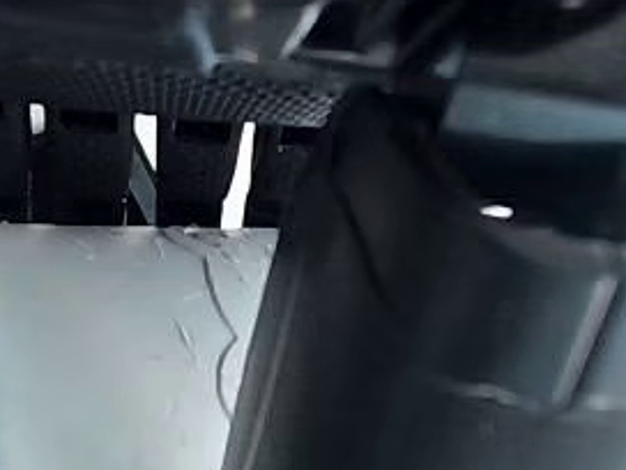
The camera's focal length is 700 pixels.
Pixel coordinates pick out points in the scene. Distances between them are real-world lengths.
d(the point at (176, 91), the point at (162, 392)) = 45 mm
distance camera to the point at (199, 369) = 107 mm
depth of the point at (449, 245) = 49 mm
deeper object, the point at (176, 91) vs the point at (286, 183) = the point at (286, 183)
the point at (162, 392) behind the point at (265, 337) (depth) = 37 mm
